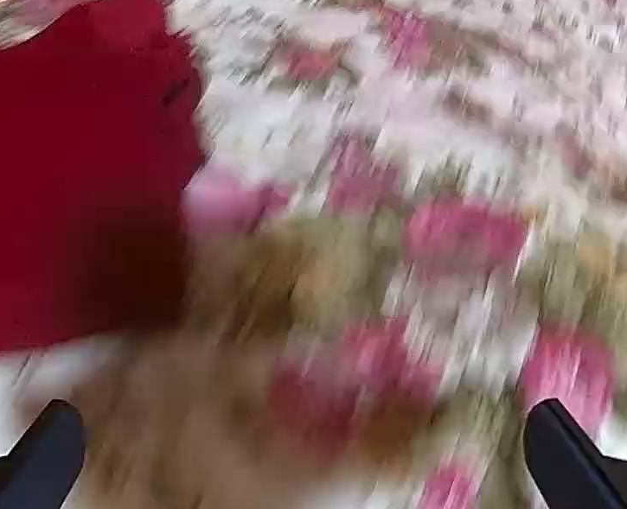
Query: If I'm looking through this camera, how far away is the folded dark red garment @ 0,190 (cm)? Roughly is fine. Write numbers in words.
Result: Seventeen centimetres
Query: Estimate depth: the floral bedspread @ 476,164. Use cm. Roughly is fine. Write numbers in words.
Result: Twenty-nine centimetres
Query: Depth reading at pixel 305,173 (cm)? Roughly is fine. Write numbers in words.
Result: Twenty-eight centimetres
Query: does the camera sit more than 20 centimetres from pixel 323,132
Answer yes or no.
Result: Yes
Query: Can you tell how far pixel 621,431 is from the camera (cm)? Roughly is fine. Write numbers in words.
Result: Twenty-one centimetres
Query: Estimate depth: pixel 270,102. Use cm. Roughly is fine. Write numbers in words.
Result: Thirty-three centimetres
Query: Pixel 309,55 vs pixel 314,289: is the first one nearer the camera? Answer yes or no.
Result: No
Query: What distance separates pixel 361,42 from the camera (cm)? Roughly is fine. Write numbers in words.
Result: Thirty-eight centimetres
